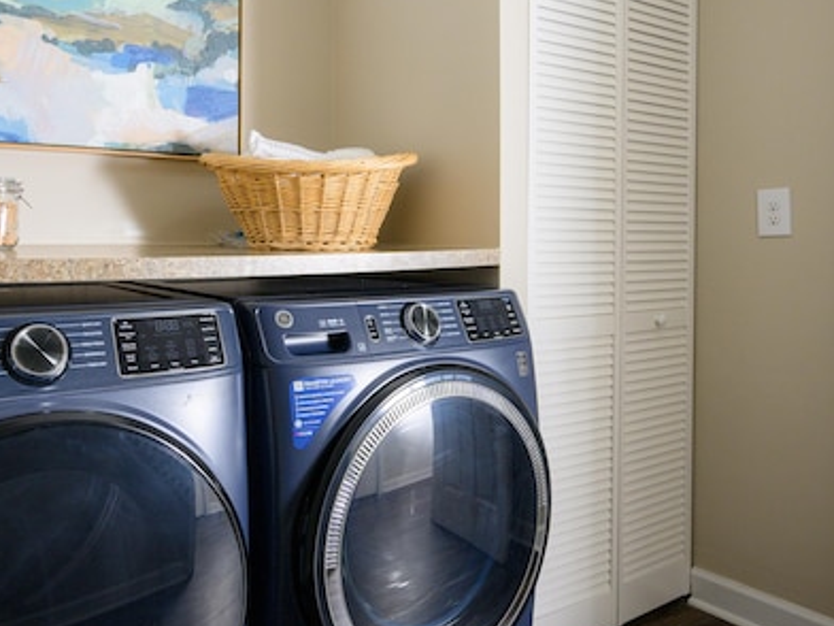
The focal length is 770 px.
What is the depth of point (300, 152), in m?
1.766
